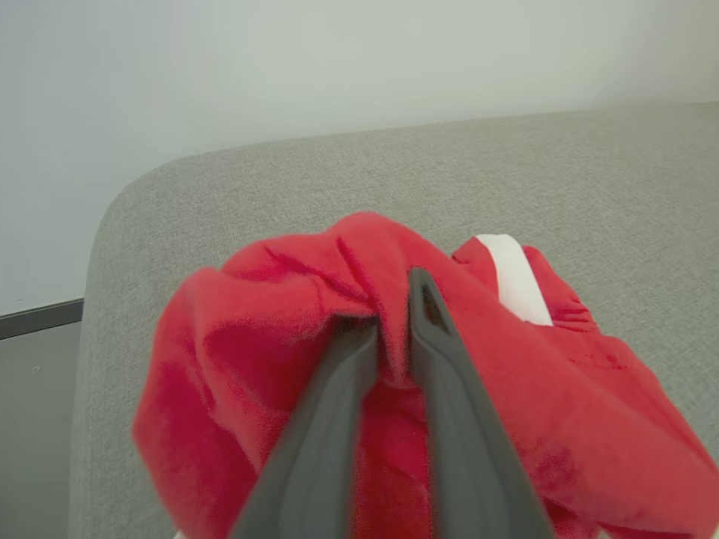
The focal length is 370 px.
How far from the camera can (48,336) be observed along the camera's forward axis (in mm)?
567

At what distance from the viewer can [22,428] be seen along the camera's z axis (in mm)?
481

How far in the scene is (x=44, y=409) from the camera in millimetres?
499

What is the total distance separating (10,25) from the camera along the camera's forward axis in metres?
0.303
